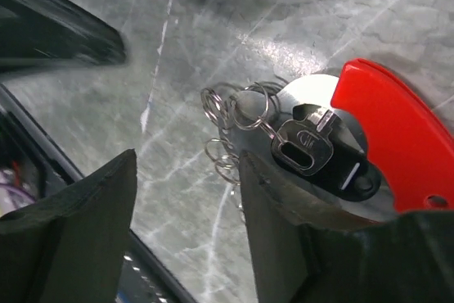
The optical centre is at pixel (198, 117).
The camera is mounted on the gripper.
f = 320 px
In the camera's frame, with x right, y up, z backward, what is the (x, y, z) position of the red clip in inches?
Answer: (3.0, -0.4, -4.5)
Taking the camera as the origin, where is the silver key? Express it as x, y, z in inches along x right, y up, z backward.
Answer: (1.8, -0.5, -5.7)
